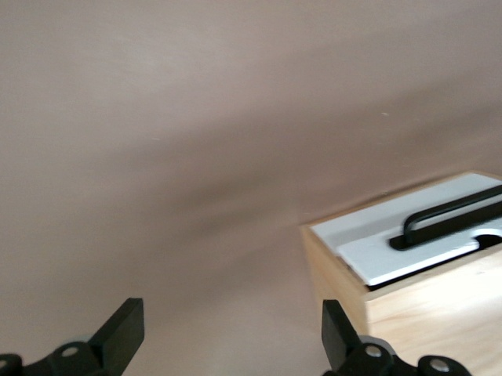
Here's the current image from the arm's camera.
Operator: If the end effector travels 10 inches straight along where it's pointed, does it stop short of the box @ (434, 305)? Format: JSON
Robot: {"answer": false}
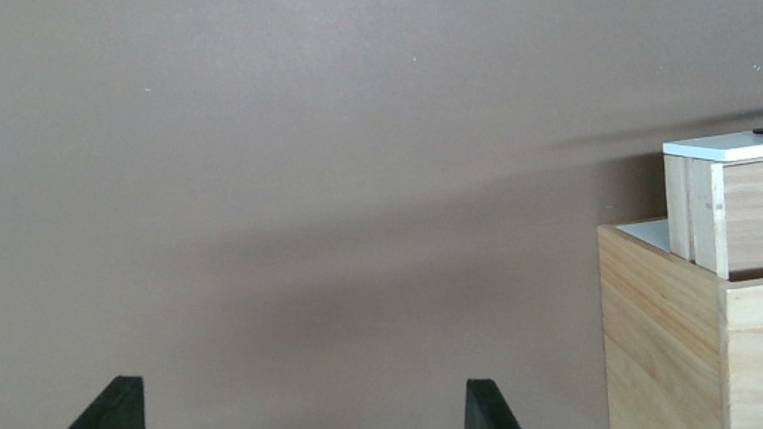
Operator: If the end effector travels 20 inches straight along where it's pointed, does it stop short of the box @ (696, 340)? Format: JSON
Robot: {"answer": false}
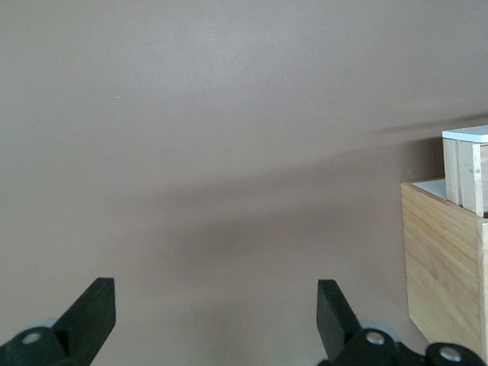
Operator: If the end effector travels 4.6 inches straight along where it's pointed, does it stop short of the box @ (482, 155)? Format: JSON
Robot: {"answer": true}
